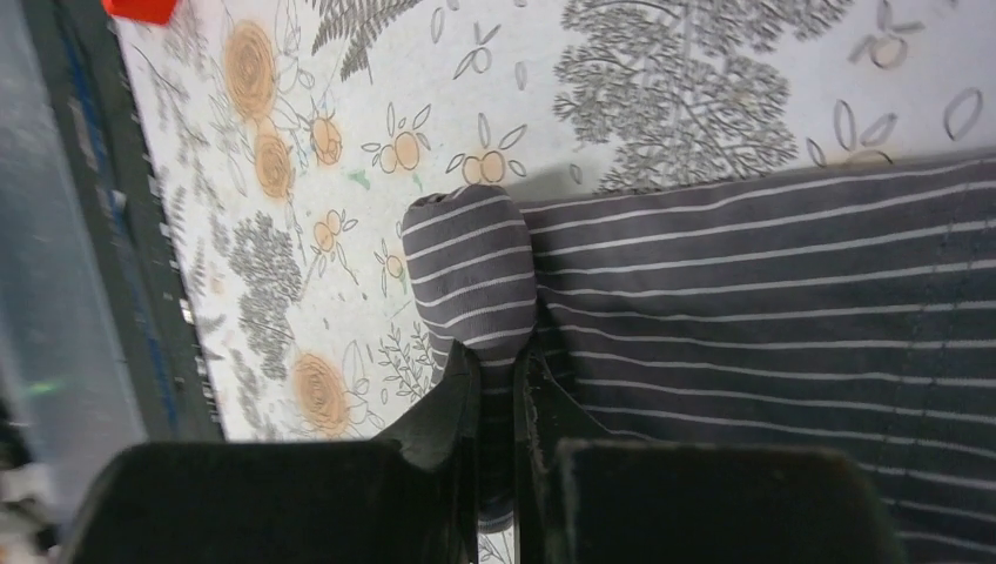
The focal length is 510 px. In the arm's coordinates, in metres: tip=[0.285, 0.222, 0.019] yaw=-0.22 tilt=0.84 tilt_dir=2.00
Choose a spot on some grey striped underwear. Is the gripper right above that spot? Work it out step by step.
Grey striped underwear: at (762, 310)
Where the gripper would land: (530, 333)
Gap right in the image ≈ 0.066 m
Gap up in the image ≈ 0.020 m
Image right, in the arm's axes = (cos(yaw), sin(yaw)) = (cos(-0.22), sin(-0.22)) = (0.976, -0.218)
Image up, in the arm's axes = (-sin(yaw), cos(yaw)) = (0.218, 0.976)
Move = gap right · image right + gap up · image up = 0.066 · (0.976, -0.218) + 0.020 · (0.218, 0.976) = (0.069, 0.005) m
New position = tip + move = (0.285, 0.222) + (0.069, 0.005) = (0.354, 0.227) m
Distance to move = √(0.069² + 0.005²) = 0.069 m
Lined up (within 0.02 m)? 0.069 ≥ 0.02, so no
